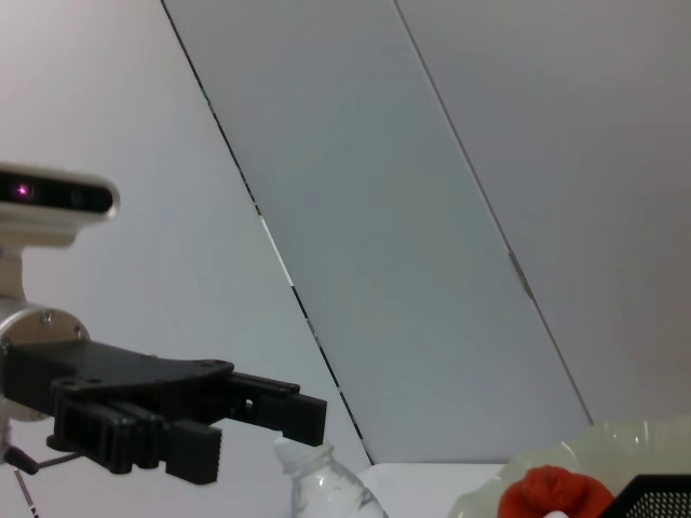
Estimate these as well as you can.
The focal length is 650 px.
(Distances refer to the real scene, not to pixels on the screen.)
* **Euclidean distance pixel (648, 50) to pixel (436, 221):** 10.6 inches.
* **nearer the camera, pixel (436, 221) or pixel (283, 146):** Pixel (436, 221).
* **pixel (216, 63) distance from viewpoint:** 35.2 inches.
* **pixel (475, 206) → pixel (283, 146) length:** 12.2 inches.
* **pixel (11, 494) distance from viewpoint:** 29.1 inches.
